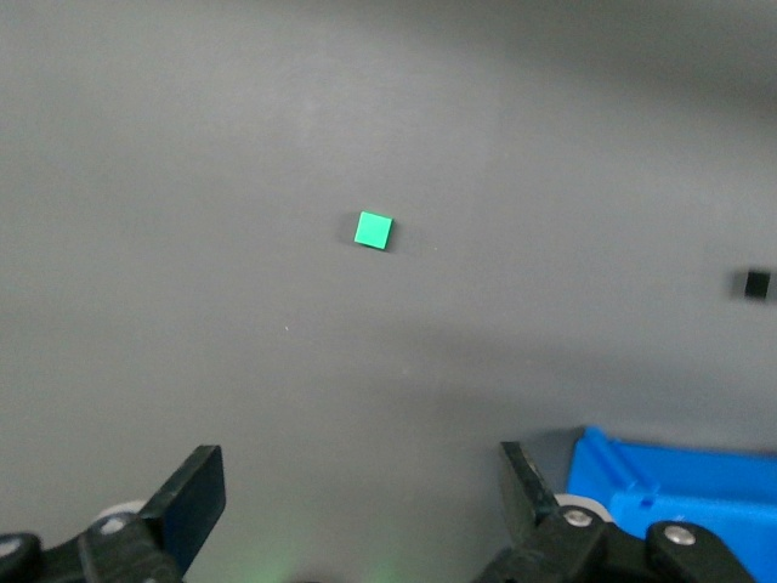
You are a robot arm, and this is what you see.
Input: What's the minimum gripper opening that fits around the green cube located at 374,230 (inches)? Digits only.
Output: 1.6
Input: Distance from the open blue bin located at 680,486 to the black cube located at 755,284 (inches)? Digits only.
Output: 10.1
